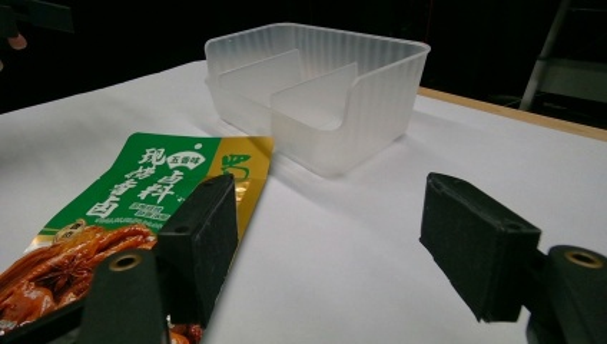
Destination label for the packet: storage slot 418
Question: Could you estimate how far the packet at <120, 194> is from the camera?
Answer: ~0.267 m

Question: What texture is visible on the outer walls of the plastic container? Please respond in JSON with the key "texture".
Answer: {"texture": "vertical ribs"}

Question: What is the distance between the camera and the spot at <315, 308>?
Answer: ~0.186 m

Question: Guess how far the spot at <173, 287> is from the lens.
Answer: ~0.069 m

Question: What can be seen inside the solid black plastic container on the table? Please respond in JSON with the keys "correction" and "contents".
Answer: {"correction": "The plastic container is translucent and whitish, not solid black.", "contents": "no items visible"}

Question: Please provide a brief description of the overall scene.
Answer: A food packet with a picture of reddish-brown food lies on a white surface, in front of an open plastic container with partitions. Two dark gripper jaws extend into the foreground, and the background is mostly dark.

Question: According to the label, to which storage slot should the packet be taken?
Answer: The packet should be taken to storage slot 418.

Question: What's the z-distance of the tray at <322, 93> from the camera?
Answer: ~0.337 m

